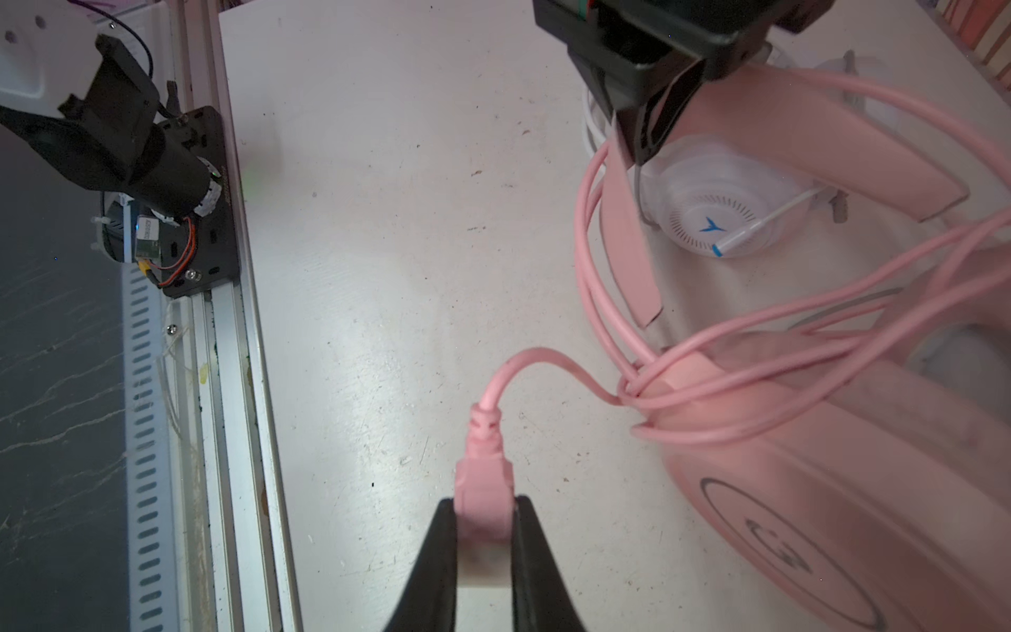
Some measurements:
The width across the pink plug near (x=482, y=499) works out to 0.015 m.
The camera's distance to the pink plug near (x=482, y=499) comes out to 0.088 m.
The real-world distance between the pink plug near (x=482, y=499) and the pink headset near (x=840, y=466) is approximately 0.089 m.
